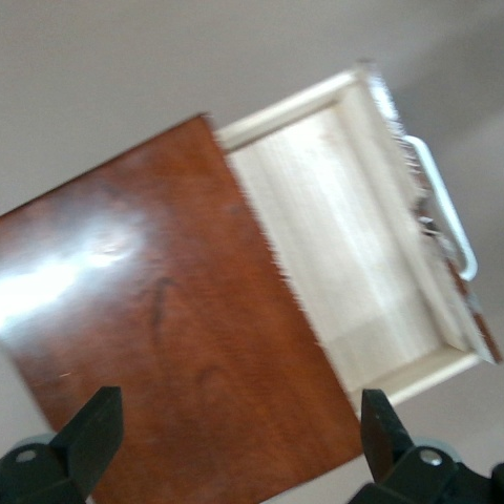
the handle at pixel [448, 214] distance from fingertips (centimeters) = 35.1
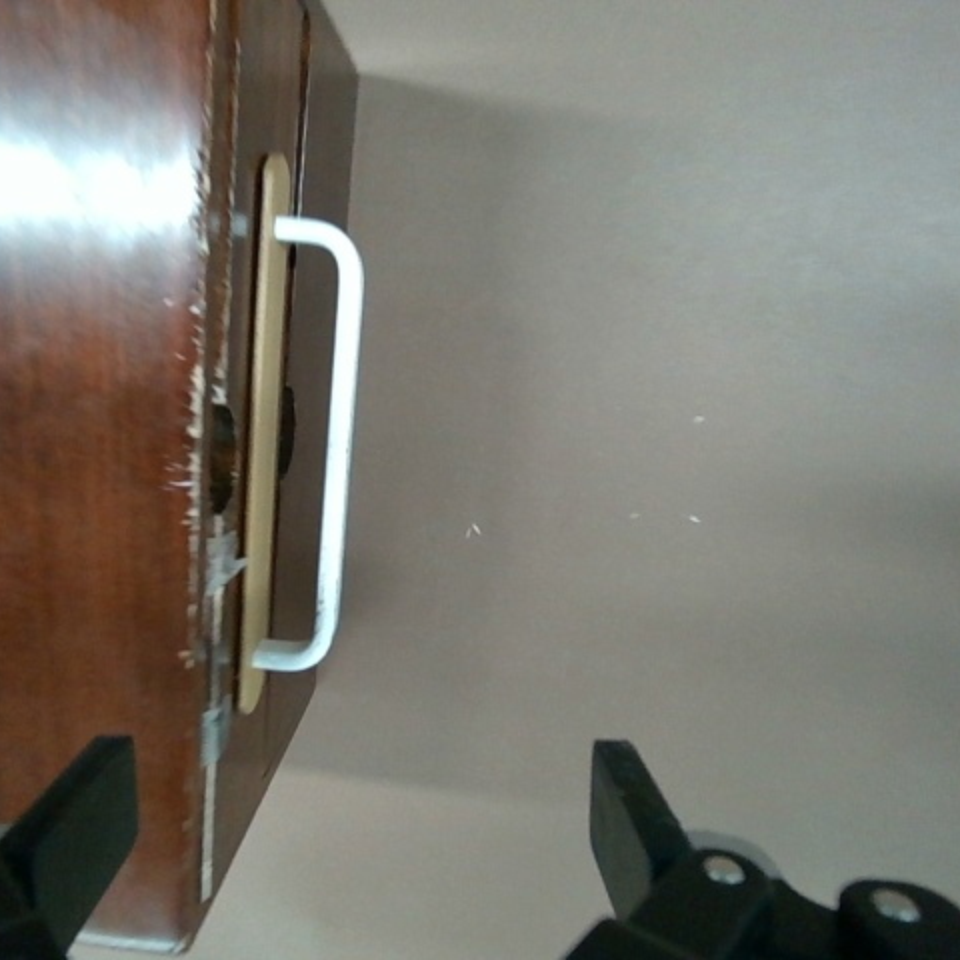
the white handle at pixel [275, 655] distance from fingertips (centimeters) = 13.9
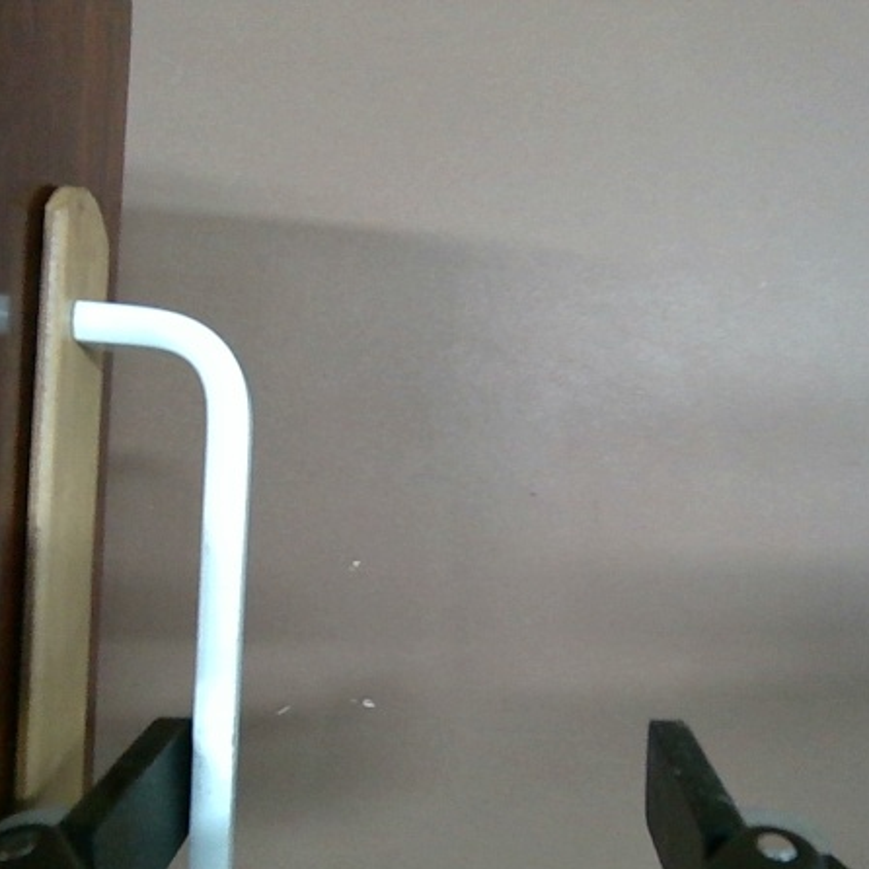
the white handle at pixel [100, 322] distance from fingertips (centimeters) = 11.1
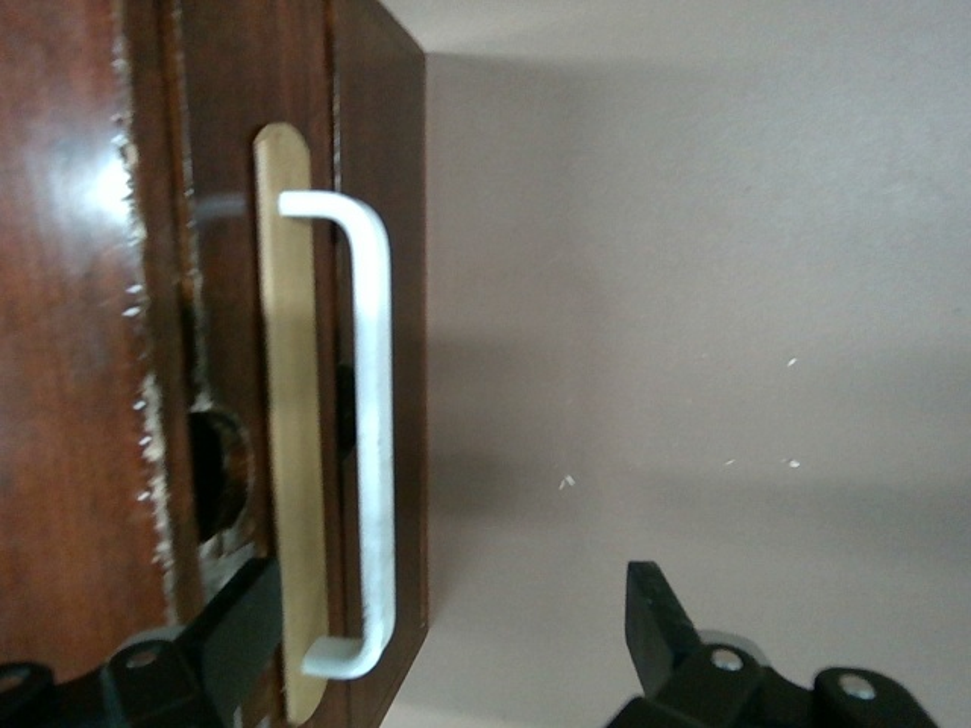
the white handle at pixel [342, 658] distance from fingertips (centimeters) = 7.3
